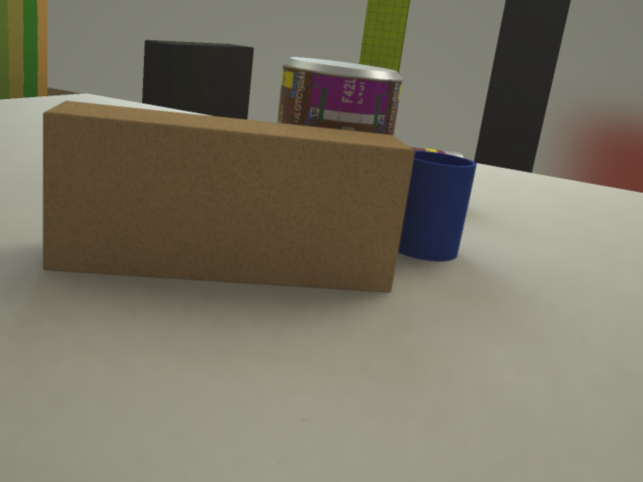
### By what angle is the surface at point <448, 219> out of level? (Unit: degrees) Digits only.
89

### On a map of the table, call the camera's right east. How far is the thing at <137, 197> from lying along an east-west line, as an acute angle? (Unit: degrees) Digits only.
8

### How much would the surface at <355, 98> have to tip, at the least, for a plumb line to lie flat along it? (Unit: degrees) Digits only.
0

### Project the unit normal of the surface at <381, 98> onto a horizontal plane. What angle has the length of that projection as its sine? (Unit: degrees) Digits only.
90

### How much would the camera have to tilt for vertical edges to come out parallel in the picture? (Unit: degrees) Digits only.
18

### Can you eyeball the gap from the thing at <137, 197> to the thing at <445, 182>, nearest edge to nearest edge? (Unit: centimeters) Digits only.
3

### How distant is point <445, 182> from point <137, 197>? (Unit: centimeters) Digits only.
18

